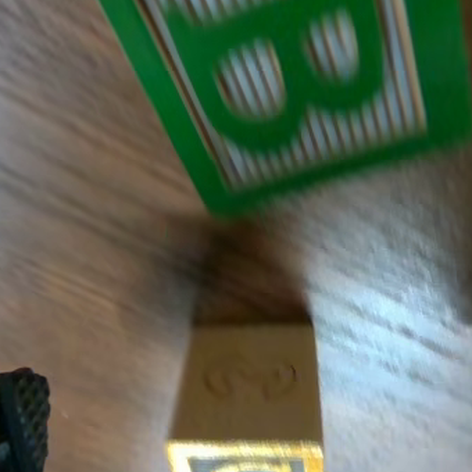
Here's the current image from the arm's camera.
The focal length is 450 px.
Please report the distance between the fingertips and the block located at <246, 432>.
roughly 14 millimetres
